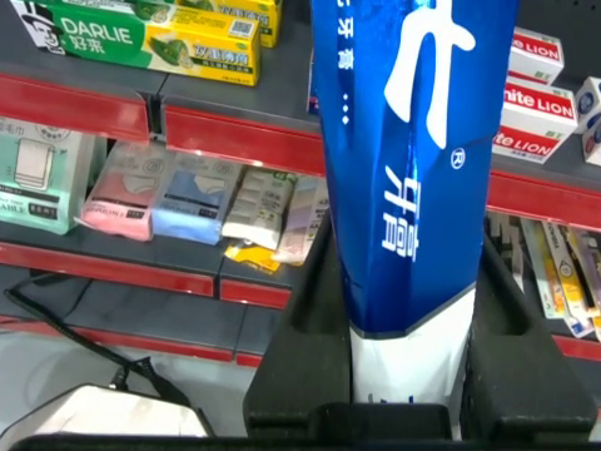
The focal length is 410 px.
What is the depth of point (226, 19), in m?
0.349
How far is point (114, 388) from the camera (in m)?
0.913
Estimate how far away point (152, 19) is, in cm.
33.4
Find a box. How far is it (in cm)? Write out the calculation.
Location: (540, 124)
Endpoints: (529, 159), (545, 87)
Span in the image = sqrt((545 - 529)^2 + (159 - 87)^2) = 74 px
Actual span ≈ 6.4 cm
Depth = focal length * actual span / span in the image = 410 * 6.4 / 74 = 35.5 cm
